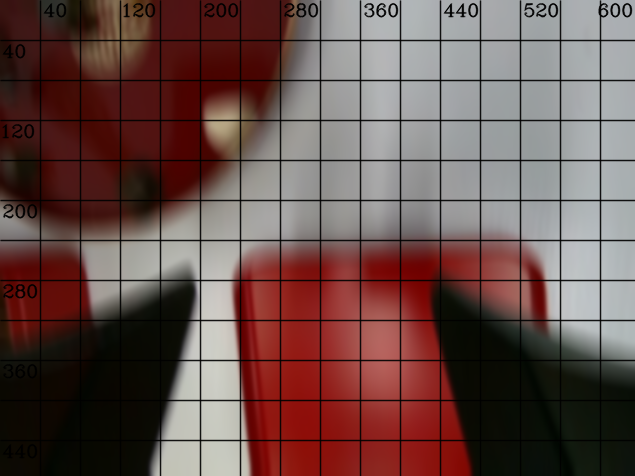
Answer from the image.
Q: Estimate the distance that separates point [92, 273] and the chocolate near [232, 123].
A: ~16.8 centimeters
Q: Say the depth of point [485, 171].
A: 22.0 centimeters.
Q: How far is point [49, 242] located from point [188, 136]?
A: It comes to 15.3 centimeters.
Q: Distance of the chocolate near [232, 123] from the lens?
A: Around 23.8 centimeters.
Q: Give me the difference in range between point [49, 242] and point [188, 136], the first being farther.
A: by 4.5 centimeters
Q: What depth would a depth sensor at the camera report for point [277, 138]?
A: Somewhere near 25.1 centimeters.
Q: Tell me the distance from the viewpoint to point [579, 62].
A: 20.4 centimeters.
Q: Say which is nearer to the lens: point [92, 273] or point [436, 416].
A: Point [436, 416], by the look of it.
